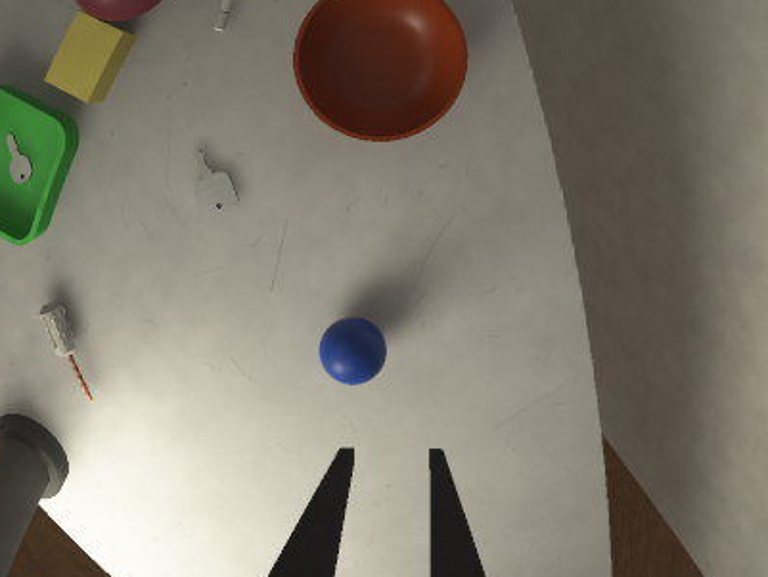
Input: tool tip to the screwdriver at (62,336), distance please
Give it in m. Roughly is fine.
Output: Estimated at 0.30 meters.
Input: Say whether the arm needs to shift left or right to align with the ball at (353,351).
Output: Left!
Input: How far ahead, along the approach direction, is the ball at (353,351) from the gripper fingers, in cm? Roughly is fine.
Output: Close to 18 centimeters.
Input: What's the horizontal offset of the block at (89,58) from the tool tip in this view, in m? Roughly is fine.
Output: 0.19 meters left, more or less.
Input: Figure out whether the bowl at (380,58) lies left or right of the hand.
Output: For the bowl at (380,58), it's left.
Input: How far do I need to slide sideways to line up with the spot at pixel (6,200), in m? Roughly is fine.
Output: Roughly 0.29 meters left for the spot at pixel (6,200).
